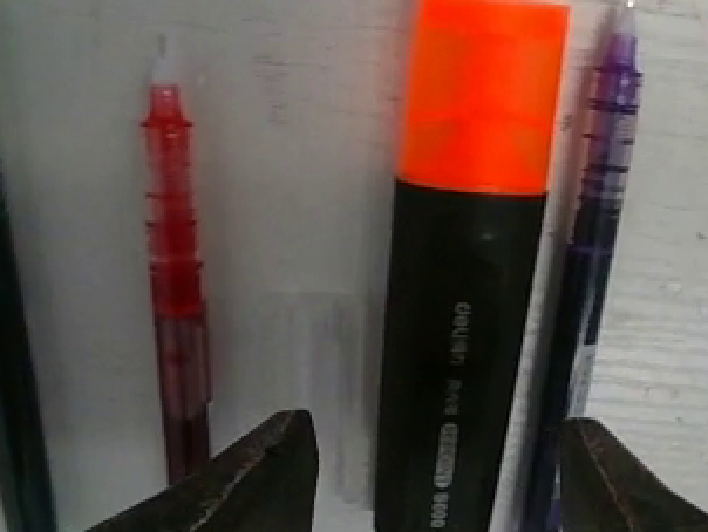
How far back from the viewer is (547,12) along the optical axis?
0.154 metres

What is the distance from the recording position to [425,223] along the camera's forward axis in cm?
16.1

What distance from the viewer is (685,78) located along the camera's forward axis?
6.69 inches

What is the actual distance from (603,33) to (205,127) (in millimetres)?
74

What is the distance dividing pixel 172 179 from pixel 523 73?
0.063m

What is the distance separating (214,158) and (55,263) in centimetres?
3.5

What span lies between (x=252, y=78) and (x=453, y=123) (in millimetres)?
38

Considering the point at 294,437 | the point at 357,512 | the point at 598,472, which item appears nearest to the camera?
the point at 598,472

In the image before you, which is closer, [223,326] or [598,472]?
[598,472]

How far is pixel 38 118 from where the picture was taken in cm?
16.9

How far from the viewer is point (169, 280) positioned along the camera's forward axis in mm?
169

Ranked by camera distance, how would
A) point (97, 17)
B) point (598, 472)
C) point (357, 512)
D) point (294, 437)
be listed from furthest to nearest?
point (357, 512) > point (97, 17) > point (294, 437) > point (598, 472)

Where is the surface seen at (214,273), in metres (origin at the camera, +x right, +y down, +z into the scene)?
(-0.025, 0.002, 0.176)

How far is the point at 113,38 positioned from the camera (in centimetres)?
16.6

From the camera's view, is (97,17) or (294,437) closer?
(294,437)

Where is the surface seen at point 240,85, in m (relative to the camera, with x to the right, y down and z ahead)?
(-0.019, -0.032, 0.169)

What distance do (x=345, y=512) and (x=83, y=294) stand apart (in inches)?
2.65

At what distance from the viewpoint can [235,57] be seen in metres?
0.167

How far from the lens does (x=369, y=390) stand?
0.600ft

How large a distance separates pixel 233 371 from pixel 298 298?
0.064ft

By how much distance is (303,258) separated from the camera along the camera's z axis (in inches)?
6.94

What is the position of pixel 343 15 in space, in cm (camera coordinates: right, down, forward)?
(-0.1, -4.4, 16.6)

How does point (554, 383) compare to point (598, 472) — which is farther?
point (554, 383)
